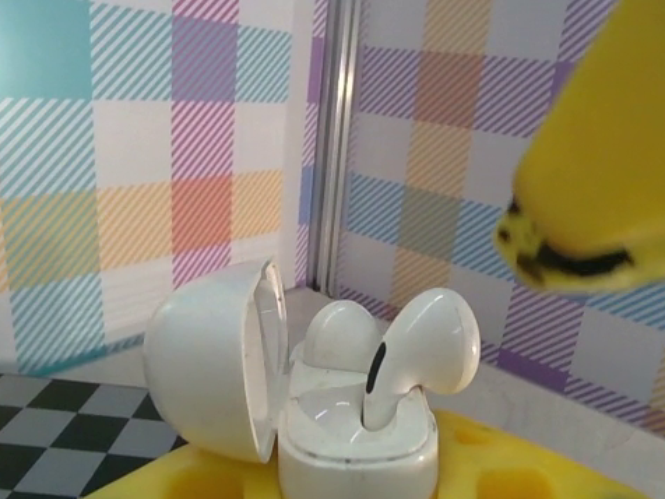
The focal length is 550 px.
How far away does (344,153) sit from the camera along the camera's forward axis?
2.591 feet

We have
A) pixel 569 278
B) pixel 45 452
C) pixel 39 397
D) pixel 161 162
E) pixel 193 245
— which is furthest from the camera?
pixel 193 245

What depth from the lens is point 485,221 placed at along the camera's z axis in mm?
681

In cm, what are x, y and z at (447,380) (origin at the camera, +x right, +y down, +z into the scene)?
(1.6, 1.8, 7.6)

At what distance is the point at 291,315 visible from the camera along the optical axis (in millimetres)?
707

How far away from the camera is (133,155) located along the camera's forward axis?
1.905ft

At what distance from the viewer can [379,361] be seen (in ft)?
0.242

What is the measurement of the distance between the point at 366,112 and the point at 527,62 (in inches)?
9.24

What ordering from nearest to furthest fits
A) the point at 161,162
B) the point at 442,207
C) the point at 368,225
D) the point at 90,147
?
1. the point at 90,147
2. the point at 161,162
3. the point at 442,207
4. the point at 368,225

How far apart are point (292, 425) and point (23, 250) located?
53.4 cm

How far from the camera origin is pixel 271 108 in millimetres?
712

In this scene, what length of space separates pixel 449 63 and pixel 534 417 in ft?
1.392

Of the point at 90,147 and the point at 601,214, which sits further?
the point at 90,147

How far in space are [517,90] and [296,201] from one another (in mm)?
338

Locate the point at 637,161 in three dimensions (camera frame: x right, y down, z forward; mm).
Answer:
(38, -11, 66)

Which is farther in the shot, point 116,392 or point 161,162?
point 161,162

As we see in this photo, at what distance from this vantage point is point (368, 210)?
0.798 m

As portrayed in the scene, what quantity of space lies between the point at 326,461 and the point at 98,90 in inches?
21.79

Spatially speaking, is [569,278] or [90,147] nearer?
[569,278]

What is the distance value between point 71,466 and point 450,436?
1.183ft

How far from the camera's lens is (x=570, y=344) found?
25.11 inches

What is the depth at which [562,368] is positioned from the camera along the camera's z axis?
64.9cm

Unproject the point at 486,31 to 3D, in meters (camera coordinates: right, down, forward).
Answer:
(0.183, -0.258, 0.636)
